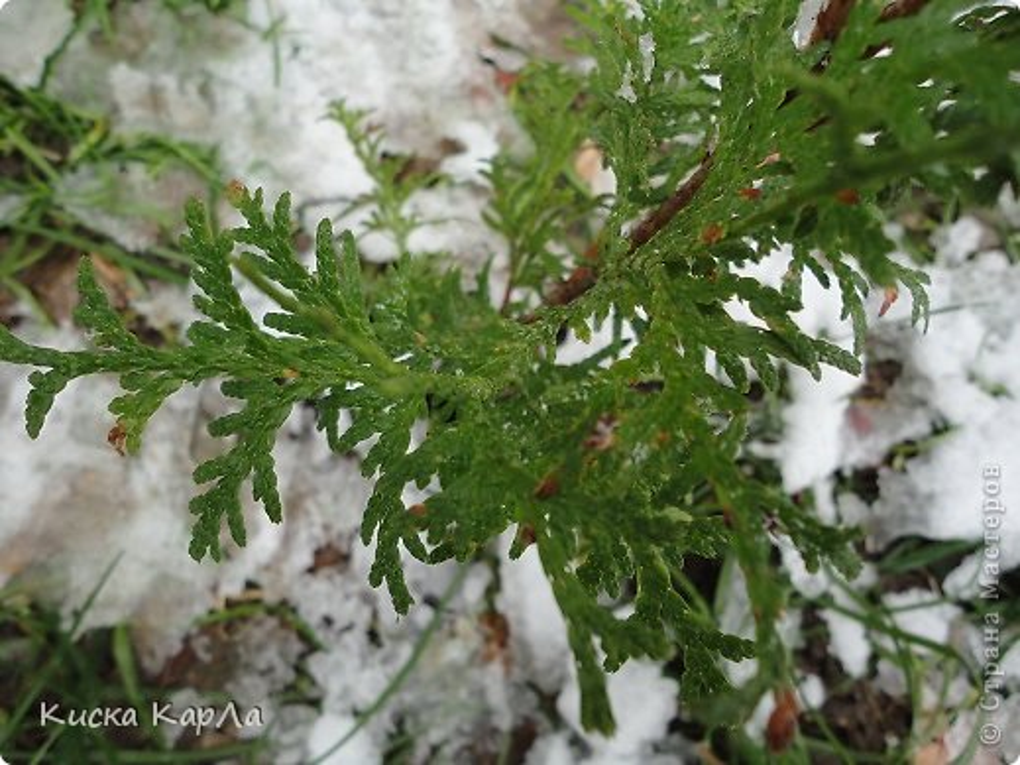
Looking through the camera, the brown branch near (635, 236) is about 23.5 cm away.
